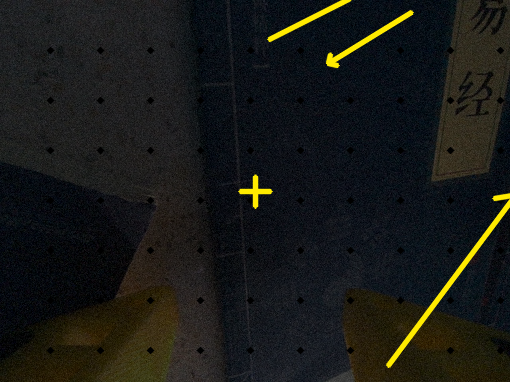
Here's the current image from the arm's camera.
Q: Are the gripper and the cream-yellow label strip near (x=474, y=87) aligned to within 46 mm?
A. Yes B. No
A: B
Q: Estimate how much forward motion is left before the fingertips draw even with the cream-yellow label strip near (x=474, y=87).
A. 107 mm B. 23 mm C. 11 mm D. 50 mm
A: D
